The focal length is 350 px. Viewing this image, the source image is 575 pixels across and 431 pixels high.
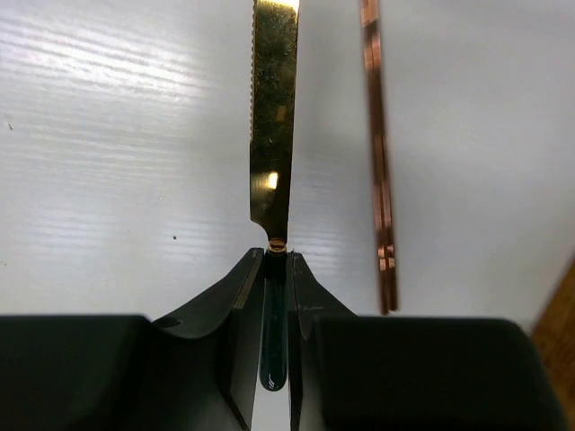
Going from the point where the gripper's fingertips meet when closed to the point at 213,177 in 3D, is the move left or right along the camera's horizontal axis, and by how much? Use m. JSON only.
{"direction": "left", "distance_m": 0.036}

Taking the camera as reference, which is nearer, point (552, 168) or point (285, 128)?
point (285, 128)

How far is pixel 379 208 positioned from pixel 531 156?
0.107 meters

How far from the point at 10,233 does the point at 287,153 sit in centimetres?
16.9

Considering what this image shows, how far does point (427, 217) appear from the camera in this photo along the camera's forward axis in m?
0.233

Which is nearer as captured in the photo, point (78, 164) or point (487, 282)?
point (78, 164)

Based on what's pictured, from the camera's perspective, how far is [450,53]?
0.194 meters

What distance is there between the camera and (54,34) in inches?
6.35

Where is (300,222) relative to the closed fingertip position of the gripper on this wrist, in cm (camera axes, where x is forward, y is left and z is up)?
(6.9, -1.4, 1.4)

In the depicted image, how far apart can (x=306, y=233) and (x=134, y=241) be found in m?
0.103

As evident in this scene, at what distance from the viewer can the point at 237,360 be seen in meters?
0.078

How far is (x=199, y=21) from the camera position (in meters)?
0.169

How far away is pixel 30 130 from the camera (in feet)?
0.574

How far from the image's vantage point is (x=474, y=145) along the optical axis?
21.9cm

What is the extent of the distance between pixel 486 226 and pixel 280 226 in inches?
6.85

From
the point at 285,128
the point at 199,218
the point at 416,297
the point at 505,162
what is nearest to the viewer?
the point at 285,128

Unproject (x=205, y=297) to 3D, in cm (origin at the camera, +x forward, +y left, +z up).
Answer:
(9.2, 2.1, -2.1)

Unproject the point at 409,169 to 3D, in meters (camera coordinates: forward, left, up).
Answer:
(0.218, -0.075, 0.031)

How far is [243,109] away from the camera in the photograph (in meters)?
0.188

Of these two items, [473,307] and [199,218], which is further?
[473,307]

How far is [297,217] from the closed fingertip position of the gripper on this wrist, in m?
0.071

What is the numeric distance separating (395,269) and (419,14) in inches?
6.12

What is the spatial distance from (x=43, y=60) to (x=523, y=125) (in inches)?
10.59

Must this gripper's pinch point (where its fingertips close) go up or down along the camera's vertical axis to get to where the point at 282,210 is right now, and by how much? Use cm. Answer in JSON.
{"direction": "up", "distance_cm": 2.0}

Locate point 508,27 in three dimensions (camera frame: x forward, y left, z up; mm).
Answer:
(194, -123, 107)

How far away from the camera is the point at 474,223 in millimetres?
242

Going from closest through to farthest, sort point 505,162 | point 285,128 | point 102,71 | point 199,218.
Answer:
point 285,128, point 102,71, point 199,218, point 505,162
